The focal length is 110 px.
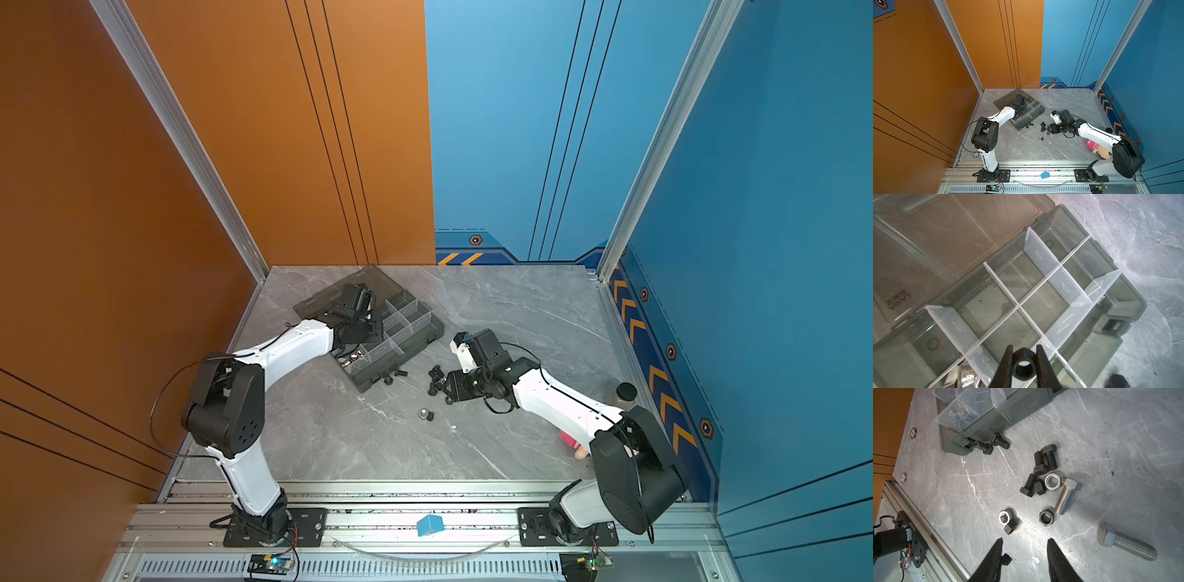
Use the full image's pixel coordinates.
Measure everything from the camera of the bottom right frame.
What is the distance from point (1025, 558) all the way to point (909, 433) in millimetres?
571

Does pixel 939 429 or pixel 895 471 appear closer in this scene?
pixel 939 429

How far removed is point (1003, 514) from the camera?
199 millimetres

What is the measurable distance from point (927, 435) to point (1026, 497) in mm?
389

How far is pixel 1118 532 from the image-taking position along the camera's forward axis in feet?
0.443

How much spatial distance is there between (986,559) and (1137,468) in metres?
0.184

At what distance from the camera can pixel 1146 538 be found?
4.91 inches

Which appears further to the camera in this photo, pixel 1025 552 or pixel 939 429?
pixel 939 429

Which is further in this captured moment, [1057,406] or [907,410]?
[907,410]

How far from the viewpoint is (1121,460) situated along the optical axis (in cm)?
13.8

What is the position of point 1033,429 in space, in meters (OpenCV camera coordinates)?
(0.015, -0.087, 0.193)

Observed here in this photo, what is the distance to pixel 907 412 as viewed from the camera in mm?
429

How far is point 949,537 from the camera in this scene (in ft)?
0.893

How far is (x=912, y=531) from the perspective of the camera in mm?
336

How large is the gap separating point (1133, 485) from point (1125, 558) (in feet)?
0.273

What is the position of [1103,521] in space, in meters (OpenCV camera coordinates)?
(0.103, 0.049, 0.142)

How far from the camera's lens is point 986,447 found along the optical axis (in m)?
0.218
